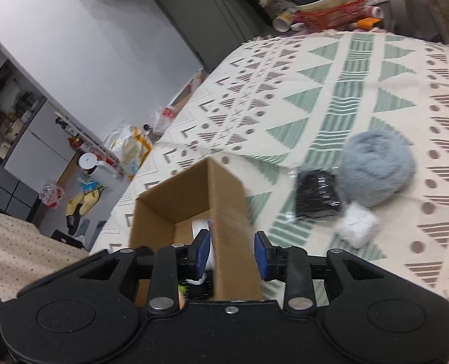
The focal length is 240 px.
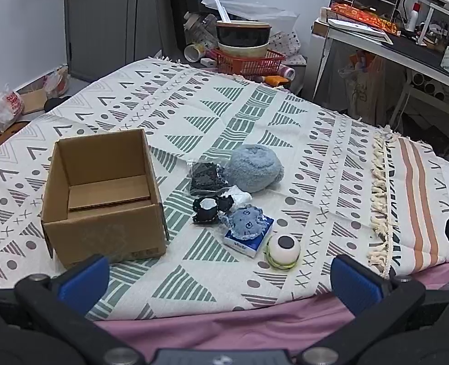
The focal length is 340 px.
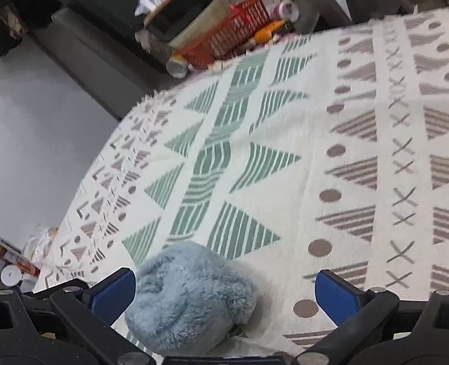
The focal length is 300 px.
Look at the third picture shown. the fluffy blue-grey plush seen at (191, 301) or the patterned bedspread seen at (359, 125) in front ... the fluffy blue-grey plush
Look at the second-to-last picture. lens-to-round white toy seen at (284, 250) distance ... 47.3 cm
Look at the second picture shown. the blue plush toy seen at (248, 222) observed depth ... 48.4 cm
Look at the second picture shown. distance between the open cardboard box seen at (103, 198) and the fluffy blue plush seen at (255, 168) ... 25.6 cm
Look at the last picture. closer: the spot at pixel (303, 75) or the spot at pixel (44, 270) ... the spot at pixel (303, 75)
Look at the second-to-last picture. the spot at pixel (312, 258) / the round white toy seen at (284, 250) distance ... 5.4 cm
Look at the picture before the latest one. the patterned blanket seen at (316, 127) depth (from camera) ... 78.5 cm
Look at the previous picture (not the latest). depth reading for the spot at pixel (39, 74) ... 162.0 cm
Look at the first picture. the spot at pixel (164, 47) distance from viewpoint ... 138.8 cm
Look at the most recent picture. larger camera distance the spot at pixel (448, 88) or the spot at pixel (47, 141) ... the spot at pixel (47, 141)
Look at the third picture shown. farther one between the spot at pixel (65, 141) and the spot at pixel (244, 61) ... the spot at pixel (65, 141)
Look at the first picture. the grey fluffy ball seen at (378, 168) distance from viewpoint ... 19.7 cm
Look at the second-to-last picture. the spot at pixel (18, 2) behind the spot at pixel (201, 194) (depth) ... 69.5 cm
